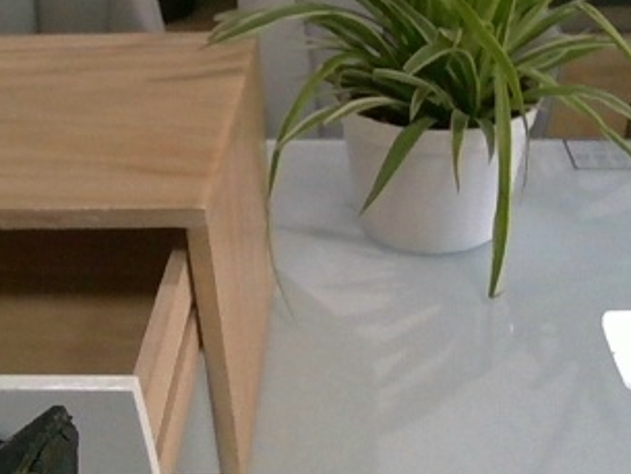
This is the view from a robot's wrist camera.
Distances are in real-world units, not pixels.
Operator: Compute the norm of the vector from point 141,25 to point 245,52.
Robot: Around 737 millimeters
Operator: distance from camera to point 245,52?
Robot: Around 587 millimeters
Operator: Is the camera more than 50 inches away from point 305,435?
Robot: No
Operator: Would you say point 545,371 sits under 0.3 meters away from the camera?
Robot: No
